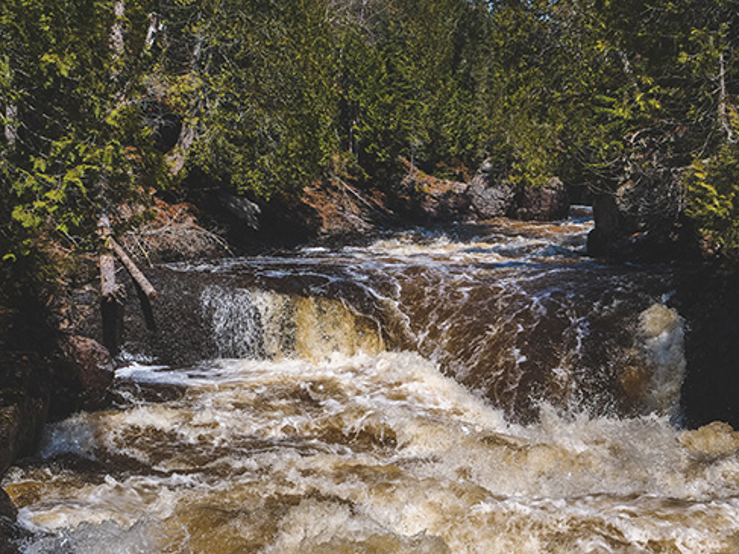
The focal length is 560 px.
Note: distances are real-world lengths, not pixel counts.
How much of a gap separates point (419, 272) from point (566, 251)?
5.67m

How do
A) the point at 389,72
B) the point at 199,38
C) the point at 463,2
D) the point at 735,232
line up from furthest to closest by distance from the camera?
the point at 463,2 → the point at 389,72 → the point at 199,38 → the point at 735,232

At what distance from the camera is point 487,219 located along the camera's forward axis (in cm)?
2772

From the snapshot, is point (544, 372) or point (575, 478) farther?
point (544, 372)

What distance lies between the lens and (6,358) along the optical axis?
6.37 metres

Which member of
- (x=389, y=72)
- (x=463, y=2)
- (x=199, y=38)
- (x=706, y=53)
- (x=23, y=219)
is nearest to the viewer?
(x=23, y=219)

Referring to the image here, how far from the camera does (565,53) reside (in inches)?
380

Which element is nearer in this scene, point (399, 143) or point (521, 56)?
point (521, 56)

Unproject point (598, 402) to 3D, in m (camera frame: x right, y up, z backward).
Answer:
(3.27, -1.79, -7.77)

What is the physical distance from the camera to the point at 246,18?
15036 millimetres

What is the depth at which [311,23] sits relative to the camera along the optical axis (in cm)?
1803

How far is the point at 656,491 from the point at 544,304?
4.64m

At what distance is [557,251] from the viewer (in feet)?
52.5

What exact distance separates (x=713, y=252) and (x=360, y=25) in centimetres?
2483

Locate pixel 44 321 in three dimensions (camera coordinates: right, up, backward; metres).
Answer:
(-4.10, -0.55, -7.60)

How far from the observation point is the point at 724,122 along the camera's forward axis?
7709 mm

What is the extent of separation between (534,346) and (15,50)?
7.35 meters

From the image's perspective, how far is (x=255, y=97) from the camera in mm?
15302

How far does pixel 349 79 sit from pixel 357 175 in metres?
4.82

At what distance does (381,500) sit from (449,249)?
13.3m

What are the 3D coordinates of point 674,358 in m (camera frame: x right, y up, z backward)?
(4.35, -1.17, -7.66)

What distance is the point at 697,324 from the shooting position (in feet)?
25.2

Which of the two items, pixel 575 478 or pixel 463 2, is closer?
pixel 575 478
